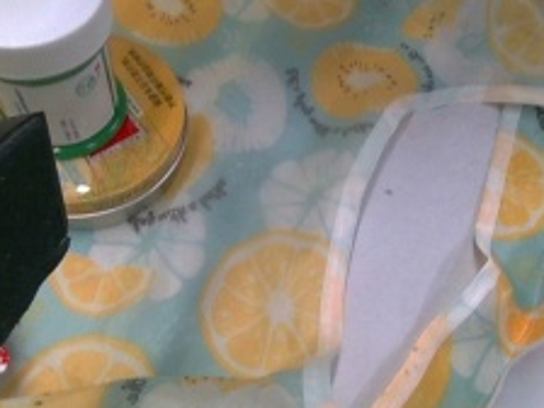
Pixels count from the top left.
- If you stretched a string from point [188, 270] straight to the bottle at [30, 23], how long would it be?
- About 93 mm.
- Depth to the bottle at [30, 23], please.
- About 126 mm from the camera.
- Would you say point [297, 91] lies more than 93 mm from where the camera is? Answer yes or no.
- Yes.
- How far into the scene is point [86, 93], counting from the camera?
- It's 148 mm away.
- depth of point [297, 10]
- Its depth is about 239 mm.
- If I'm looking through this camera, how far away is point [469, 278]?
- 196 mm from the camera.
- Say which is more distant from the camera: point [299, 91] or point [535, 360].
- I'd go with point [299, 91].
